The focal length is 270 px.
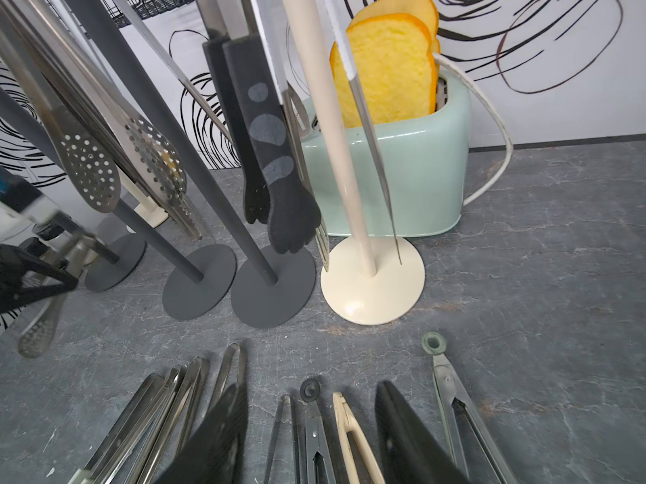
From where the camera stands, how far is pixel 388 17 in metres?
0.255

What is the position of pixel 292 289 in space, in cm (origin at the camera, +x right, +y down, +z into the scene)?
(-4.7, 6.6, 39.7)

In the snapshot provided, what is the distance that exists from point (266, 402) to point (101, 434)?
0.236m

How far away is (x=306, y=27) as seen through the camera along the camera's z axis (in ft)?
0.546

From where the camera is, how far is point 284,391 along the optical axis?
0.318m

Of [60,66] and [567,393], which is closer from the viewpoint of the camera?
[60,66]

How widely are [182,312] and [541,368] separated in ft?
1.528

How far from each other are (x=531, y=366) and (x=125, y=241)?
73.1 cm

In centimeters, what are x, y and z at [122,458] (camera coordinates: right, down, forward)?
(-24.1, 24.2, 31.2)

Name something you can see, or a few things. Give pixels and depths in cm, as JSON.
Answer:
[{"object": "pale green toaster", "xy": [413, 179], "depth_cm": 31.1}]

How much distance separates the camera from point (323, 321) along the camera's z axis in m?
0.357

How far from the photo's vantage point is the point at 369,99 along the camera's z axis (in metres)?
0.297

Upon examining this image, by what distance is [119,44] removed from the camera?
18.6 cm

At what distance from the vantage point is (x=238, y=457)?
0.085 metres

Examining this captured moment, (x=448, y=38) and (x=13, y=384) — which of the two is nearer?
(x=448, y=38)

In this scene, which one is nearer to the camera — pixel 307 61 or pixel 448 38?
pixel 307 61

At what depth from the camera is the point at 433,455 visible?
6.4cm

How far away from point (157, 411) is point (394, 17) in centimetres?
49.4
